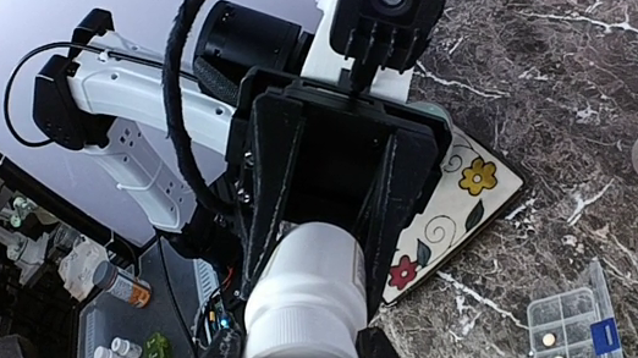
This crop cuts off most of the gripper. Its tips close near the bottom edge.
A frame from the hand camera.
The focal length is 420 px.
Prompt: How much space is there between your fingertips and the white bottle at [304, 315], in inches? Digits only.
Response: 0.4

